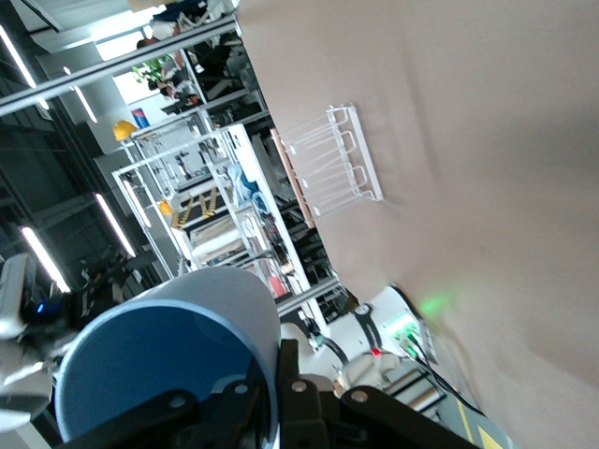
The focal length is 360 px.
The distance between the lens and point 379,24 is 59.8 cm.
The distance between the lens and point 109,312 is 13.2 cm.
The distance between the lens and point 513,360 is 65.0 cm.
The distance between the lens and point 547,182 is 42.9 cm.
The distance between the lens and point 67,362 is 13.3 cm.
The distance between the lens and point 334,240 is 144.1 cm.
